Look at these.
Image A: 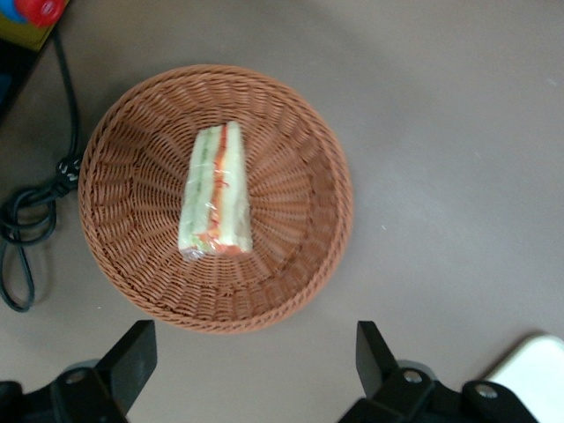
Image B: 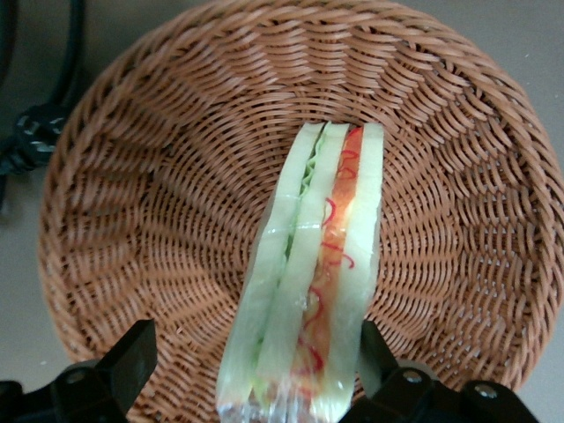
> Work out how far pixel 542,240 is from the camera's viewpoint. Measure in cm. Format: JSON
{"answer_cm": 18.1}
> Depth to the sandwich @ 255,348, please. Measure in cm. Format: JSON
{"answer_cm": 13.6}
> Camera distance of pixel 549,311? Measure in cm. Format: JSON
{"answer_cm": 18.8}
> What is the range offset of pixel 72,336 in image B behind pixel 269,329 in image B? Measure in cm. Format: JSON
{"answer_cm": 6.1}
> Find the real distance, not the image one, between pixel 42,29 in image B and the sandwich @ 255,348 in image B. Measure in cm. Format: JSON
{"answer_cm": 23.4}
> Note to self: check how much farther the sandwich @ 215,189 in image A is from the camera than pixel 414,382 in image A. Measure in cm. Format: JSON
{"answer_cm": 22.5}
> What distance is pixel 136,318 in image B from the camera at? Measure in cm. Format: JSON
{"answer_cm": 23.2}
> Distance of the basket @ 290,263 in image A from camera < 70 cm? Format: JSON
{"answer": true}
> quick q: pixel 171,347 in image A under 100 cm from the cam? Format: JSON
{"answer": true}
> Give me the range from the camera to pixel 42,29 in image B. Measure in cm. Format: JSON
{"answer_cm": 21.4}
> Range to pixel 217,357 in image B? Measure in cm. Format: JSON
{"answer_cm": 24.7}
